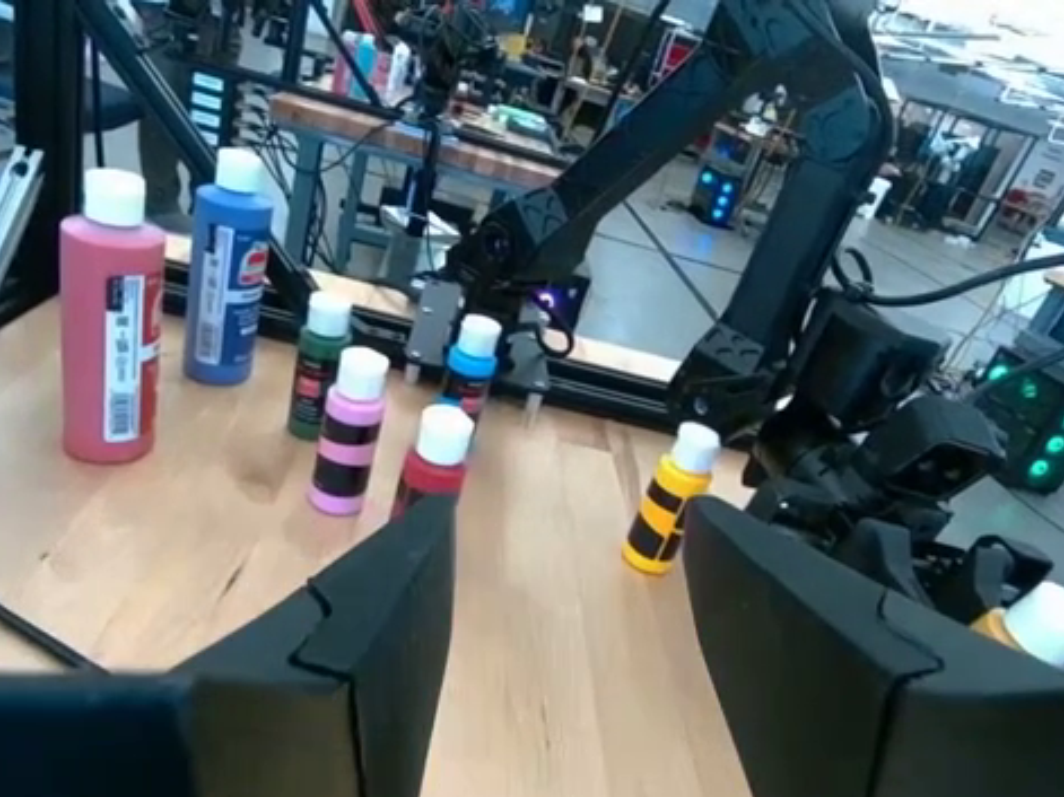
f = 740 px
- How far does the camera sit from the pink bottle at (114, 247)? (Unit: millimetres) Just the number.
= 367
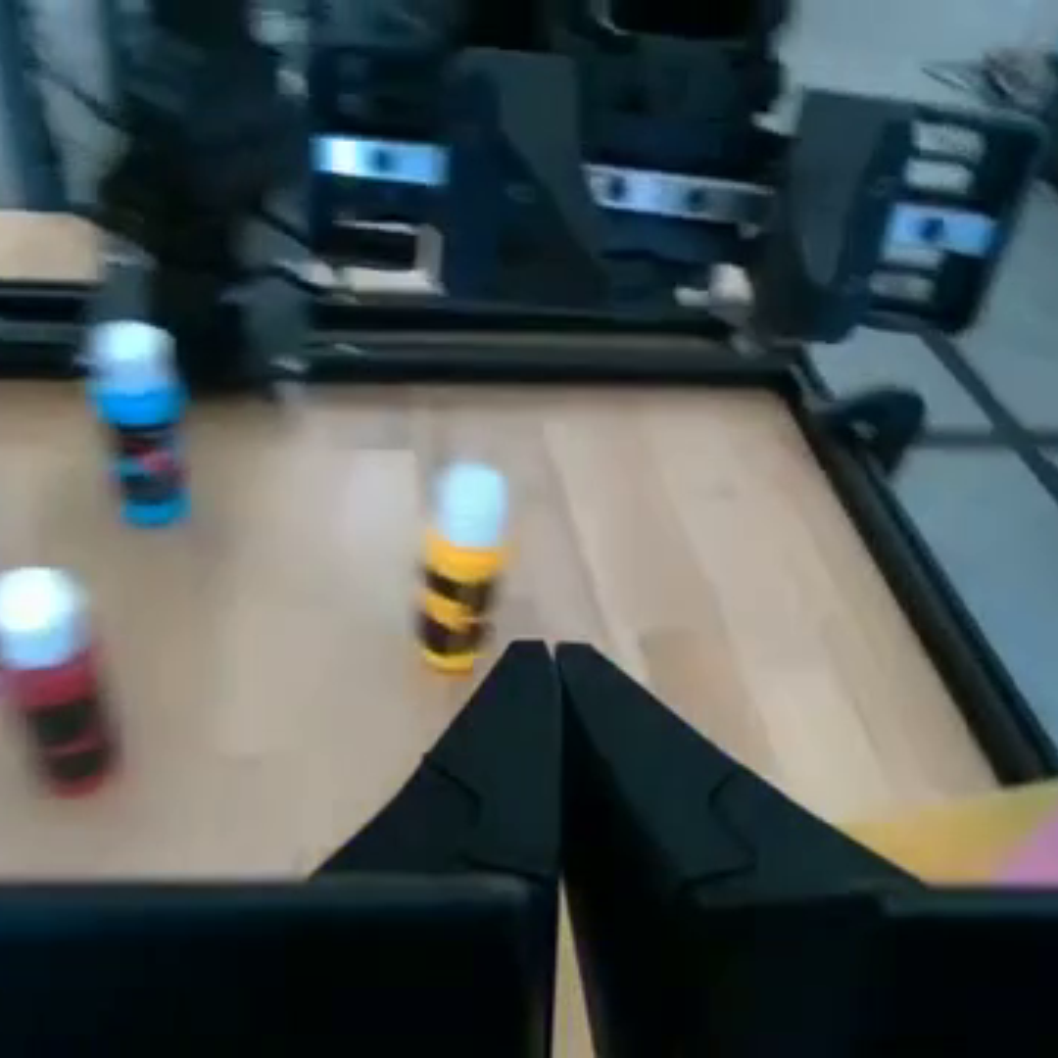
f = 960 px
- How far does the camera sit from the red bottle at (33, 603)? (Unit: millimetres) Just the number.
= 306
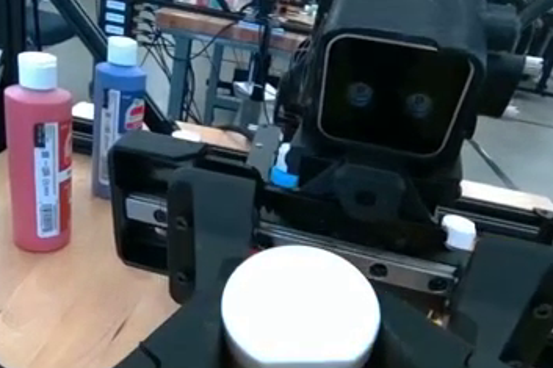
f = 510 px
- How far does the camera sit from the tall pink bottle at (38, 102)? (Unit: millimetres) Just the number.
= 377
